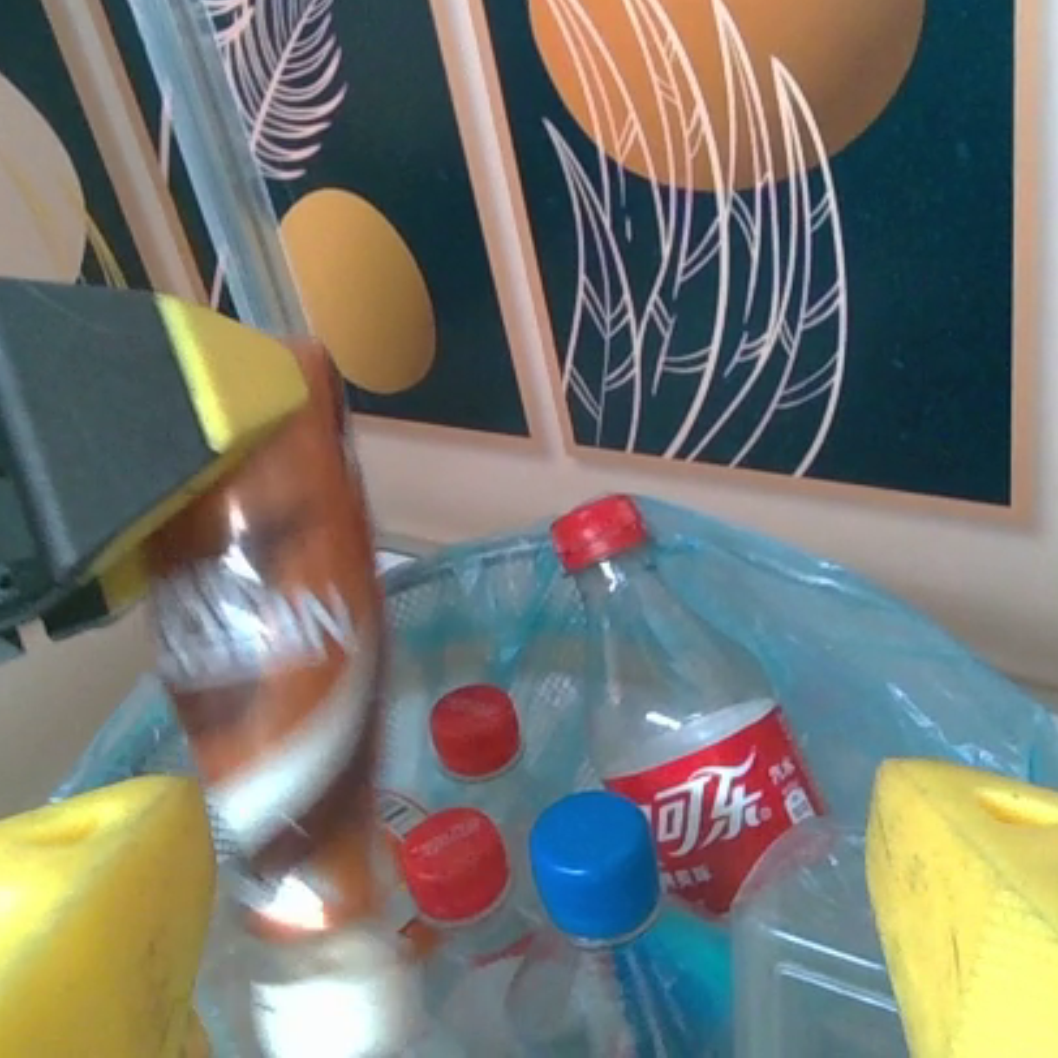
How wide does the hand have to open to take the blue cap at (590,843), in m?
0.028

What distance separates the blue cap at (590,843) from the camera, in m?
0.242

